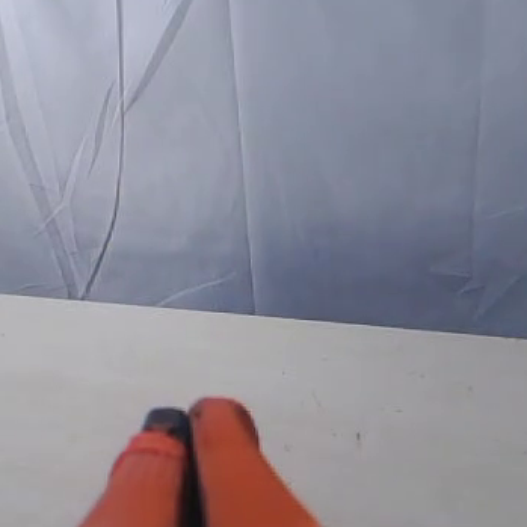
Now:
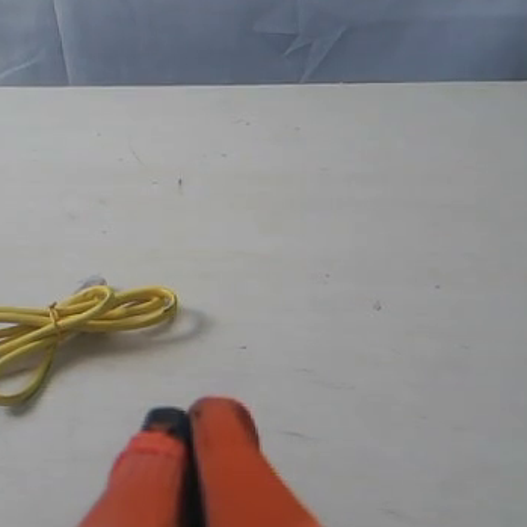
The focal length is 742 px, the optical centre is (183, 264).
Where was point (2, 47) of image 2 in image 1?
[200, 266]
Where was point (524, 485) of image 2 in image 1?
out of view
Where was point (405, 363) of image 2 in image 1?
out of view
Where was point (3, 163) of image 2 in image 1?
[202, 395]
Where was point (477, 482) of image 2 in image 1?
out of view
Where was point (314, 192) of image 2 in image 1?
[486, 464]
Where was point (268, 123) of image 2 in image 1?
[441, 377]
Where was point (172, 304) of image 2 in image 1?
out of view
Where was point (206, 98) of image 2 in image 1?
[382, 343]
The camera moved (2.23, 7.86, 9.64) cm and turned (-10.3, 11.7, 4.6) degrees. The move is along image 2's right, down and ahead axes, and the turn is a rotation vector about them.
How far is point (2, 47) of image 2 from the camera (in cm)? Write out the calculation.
In image 1: (200, 266)
Lens distortion: small
With the camera's turn undone = (200, 266) rotated by (10.3, -11.7, -4.6) degrees = (40, 135)
Disparity in y = 135 - 47 = 88 px
Pixels from centre = 135 - 264 = -129 px
Depth = (focal length * move down - pixels from centre * move ahead) / disparity = (742 * 7.86 - (-129) * 9.64) / 88 = (5832.12 - (-1243.56)) / 88 = 7075.68 / 88 = 80.4 cm
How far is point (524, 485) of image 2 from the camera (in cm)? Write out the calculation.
In image 1: out of view, so can't triangulate
Depth by eye: about 31.1 cm
